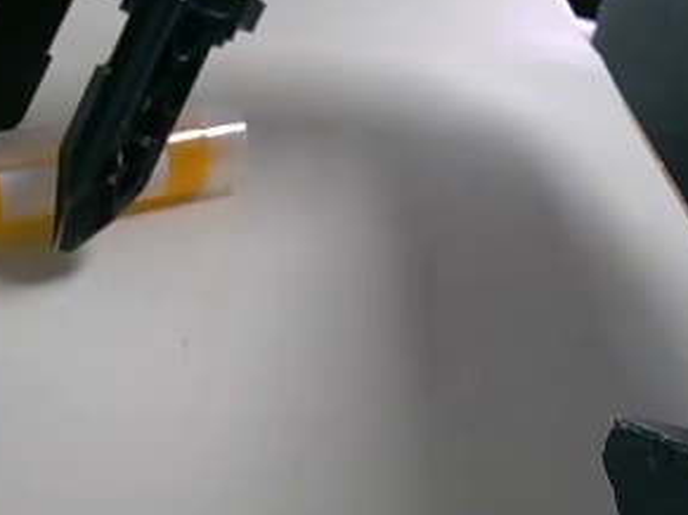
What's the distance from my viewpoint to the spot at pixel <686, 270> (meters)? About 0.335 meters from the camera.
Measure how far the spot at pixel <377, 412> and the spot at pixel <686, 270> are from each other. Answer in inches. About 5.8 inches.
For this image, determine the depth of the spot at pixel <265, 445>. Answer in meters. Roughly 0.220 meters.
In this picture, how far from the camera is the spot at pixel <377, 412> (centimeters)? It's 23.8 centimeters away.
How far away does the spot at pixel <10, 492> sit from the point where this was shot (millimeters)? Looks like 192 millimeters.
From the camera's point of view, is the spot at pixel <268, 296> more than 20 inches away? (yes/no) No.
